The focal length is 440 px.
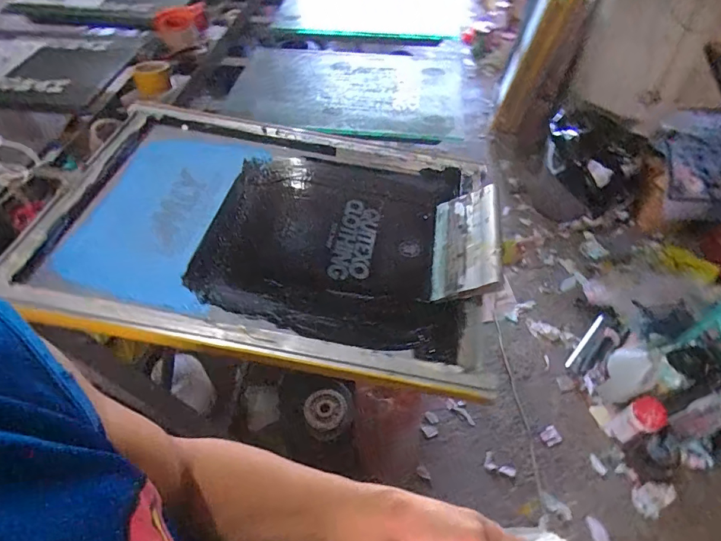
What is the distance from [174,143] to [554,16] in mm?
1950

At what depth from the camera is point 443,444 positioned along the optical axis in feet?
4.811

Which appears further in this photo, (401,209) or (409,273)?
(401,209)

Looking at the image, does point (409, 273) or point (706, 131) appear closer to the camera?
point (409, 273)

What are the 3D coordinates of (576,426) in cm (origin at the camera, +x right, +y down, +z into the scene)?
(71.4, 51.5, 146.2)

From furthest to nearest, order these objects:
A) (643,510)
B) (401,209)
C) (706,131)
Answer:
(706,131) > (643,510) > (401,209)

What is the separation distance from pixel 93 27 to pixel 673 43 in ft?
6.724

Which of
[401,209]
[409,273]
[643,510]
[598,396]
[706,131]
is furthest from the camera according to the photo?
[706,131]

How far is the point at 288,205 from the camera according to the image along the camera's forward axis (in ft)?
2.782

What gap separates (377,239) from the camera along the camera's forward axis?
81.4cm

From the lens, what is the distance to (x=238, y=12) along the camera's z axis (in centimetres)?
140.8

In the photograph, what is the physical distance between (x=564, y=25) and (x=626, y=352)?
5.028 ft

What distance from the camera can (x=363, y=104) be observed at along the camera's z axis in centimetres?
113.8

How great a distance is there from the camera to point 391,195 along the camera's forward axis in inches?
34.71

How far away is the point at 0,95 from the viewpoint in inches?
44.01

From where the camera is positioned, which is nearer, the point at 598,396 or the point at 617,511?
the point at 617,511

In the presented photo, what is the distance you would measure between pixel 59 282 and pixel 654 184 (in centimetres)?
208.7

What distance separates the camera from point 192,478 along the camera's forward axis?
1.293ft

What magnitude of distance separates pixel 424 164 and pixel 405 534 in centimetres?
70.6

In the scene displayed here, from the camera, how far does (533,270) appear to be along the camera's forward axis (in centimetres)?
191.5

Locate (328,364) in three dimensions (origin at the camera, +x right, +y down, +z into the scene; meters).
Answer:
(-0.044, 0.130, 0.617)

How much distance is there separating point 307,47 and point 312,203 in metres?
0.764

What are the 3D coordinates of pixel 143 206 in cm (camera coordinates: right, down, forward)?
(-38.7, -11.4, 79.6)
